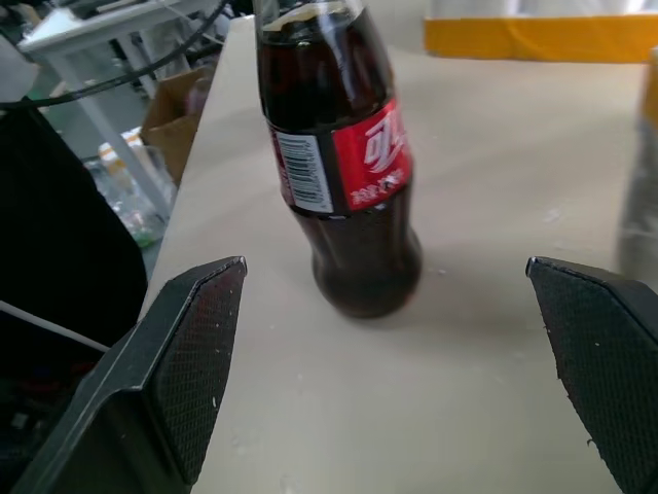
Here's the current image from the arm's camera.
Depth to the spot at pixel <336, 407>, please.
roughly 16.9 centimetres
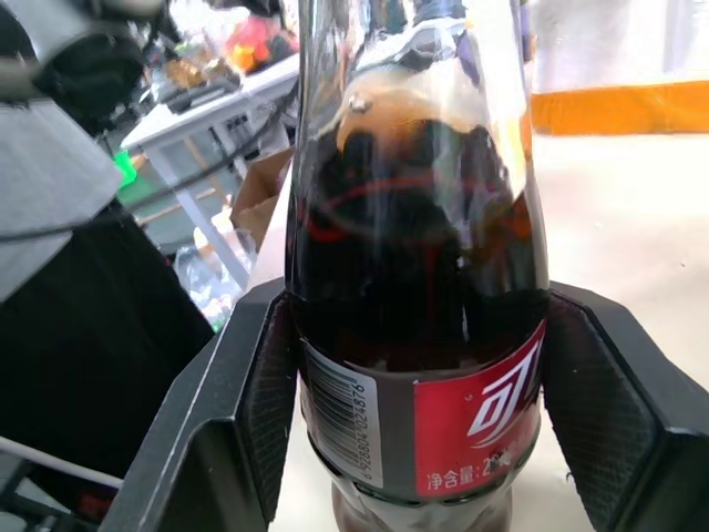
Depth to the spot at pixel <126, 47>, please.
roughly 24.9 centimetres
